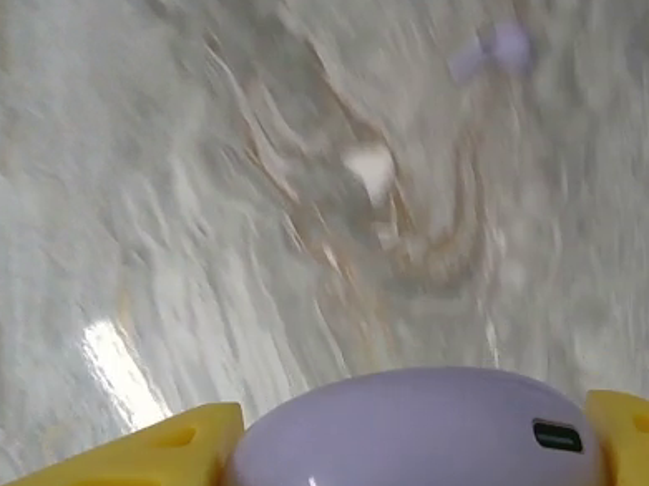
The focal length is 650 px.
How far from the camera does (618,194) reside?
0.733ft

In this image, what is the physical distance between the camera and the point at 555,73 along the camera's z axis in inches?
9.41

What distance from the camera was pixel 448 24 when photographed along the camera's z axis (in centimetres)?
25.6

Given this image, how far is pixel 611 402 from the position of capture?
0.275 ft

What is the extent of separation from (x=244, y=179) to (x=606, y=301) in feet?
0.48

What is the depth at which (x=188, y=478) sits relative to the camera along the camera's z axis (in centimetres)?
7.4

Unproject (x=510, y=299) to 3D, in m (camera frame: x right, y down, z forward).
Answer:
(0.066, 0.020, 0.228)

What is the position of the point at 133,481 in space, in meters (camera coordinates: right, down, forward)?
(-0.021, 0.026, 0.076)

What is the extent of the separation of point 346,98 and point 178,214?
8.3 cm

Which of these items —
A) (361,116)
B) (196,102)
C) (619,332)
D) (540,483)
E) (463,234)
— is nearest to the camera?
(540,483)

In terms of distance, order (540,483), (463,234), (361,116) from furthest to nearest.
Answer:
(361,116) → (463,234) → (540,483)

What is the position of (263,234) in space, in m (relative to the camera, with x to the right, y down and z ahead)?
(-0.023, -0.004, 0.260)

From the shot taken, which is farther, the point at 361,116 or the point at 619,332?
the point at 361,116

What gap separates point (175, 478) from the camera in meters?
0.07

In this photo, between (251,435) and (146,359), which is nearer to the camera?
(251,435)

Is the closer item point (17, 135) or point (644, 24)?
point (644, 24)

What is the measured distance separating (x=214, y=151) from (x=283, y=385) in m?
0.10

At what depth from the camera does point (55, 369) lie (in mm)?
273

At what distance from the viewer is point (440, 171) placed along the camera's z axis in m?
0.24

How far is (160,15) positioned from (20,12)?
0.07 meters

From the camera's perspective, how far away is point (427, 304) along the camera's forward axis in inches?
9.29

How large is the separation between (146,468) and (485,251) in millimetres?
176

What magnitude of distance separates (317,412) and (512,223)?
0.17m
